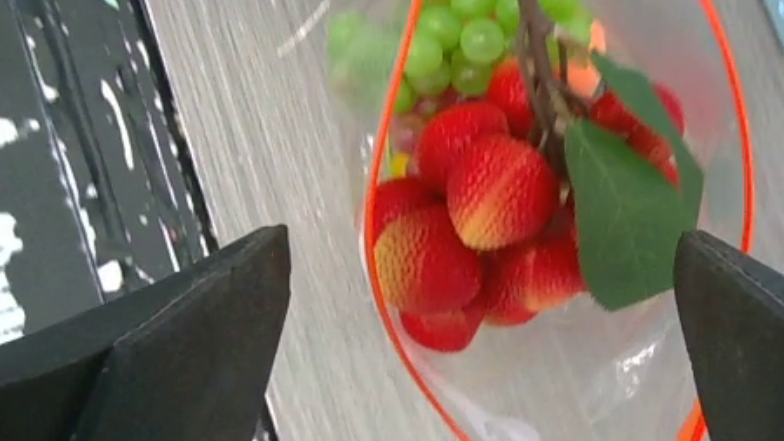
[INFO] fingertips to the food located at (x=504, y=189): 6.8 centimetres.
